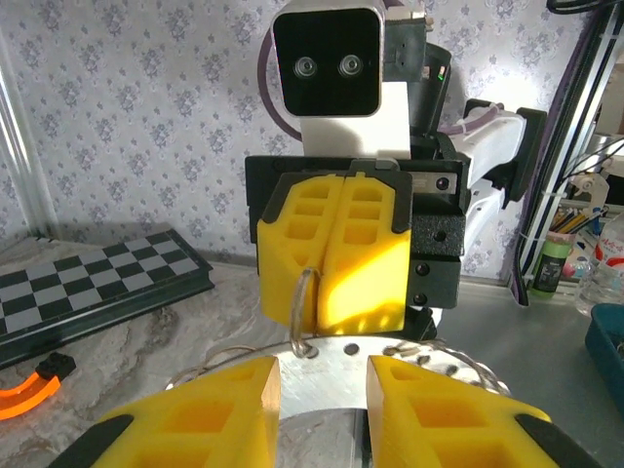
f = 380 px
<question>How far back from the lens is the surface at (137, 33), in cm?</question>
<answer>65.8 centimetres.</answer>
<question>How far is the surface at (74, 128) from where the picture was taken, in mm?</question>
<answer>755 millimetres.</answer>
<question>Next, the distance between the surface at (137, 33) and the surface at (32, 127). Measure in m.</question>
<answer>0.314 metres.</answer>
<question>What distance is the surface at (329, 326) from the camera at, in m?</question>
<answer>0.106 metres.</answer>
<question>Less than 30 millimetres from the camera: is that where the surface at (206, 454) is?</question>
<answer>No.</answer>
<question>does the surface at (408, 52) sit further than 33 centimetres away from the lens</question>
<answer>No.</answer>
